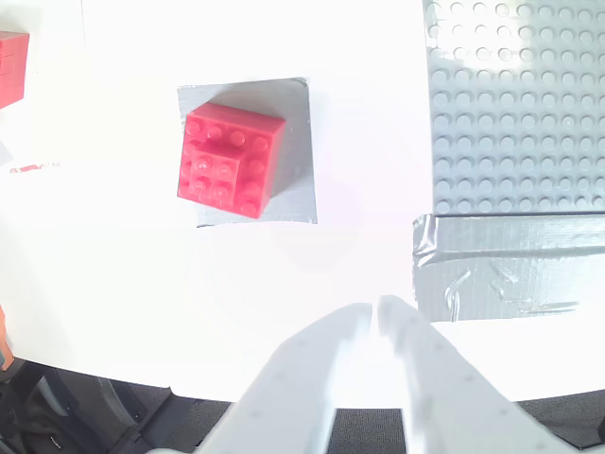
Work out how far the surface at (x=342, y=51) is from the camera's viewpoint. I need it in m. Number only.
0.175
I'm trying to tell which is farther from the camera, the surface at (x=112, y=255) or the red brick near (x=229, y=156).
surface at (x=112, y=255)
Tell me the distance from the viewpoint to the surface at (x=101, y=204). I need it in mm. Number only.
213
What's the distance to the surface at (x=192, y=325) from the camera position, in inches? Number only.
9.1
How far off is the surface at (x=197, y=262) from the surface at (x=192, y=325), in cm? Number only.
3.6
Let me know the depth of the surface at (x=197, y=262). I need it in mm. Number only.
217
